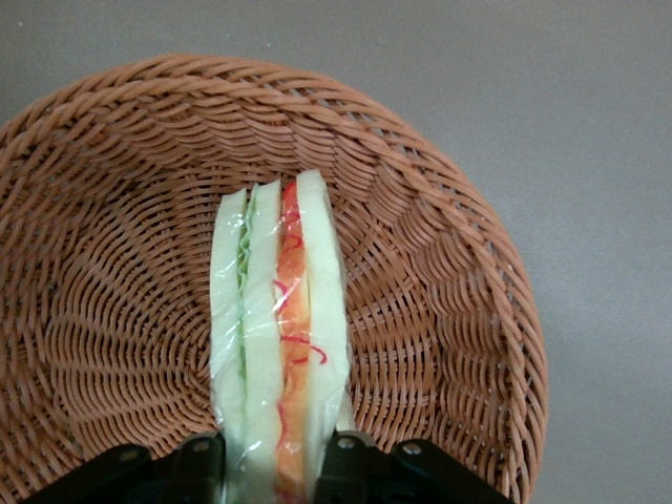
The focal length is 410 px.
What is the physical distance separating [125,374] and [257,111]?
159mm

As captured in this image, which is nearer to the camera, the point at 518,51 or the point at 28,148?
the point at 28,148

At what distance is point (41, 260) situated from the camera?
8.31 inches

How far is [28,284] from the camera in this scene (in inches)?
8.32

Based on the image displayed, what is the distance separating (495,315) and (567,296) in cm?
7.7

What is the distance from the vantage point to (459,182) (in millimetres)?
161

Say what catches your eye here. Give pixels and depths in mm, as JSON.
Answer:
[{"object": "basket", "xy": [441, 273], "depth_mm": 191}]

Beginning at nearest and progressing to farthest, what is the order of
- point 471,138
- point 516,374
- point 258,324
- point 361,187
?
point 258,324 → point 516,374 → point 361,187 → point 471,138

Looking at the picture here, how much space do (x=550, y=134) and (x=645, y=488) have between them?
0.675 feet

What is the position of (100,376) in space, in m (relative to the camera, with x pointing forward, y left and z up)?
(0.225, 0.133, -0.066)

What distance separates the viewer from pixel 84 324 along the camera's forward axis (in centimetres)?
22.0

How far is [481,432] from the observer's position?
0.188m

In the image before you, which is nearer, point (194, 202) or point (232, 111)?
point (232, 111)

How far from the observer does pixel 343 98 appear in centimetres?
16.0

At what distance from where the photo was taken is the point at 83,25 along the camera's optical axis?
0.219 metres

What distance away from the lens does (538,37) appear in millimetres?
208

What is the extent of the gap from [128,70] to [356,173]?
0.102 m

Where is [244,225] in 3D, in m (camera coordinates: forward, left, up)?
(0.158, 0.037, 0.012)
